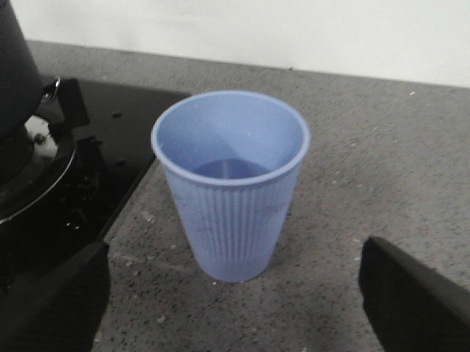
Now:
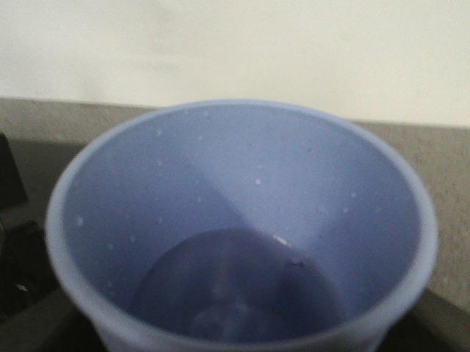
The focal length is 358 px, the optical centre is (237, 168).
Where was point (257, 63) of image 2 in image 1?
[259, 21]
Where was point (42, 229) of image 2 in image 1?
[99, 142]
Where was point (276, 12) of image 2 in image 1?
out of view
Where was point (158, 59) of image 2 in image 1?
[179, 16]
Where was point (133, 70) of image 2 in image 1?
[159, 23]
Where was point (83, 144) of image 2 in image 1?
[122, 85]
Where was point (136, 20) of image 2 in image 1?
out of view
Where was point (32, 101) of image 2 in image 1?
[81, 47]
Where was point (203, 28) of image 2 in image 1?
out of view
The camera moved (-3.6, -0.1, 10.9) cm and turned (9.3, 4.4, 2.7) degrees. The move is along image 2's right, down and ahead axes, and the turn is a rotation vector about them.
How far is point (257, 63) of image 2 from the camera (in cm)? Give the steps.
In image 1: (259, 21)
Lens distortion: small
With the camera's turn undone = (259, 21) rotated by (-9.3, -4.4, -2.7) degrees = (226, 85)
Shift in x = 226 − 257 = -31 px
Pixels from centre = 226 − 237 = -11 px
Depth = (focal length × move right − pixels from centre × move ahead) ÷ shift = (358 × (-3.6) − (-11) × 10.9) ÷ (-31) = (-1288.8 − (-119.9)) ÷ (-31) = -1168.9 ÷ (-31) = 37.7 cm
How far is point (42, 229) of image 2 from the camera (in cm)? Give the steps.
In image 1: (99, 142)
Lens distortion: small
With the camera's turn undone = (99, 142) rotated by (-9.3, -4.4, -2.7) degrees = (66, 208)
Shift in x = 66 − 42 = 24 px
Pixels from centre = 66 − 237 = -171 px
Depth = (focal length × move right − pixels from centre × move ahead) ÷ shift = (358 × (-3.6) − (-171) × 10.9) ÷ 24 = (-1288.8 − (-1863.9)) ÷ 24 = 575.1 ÷ 24 = 24.0 cm
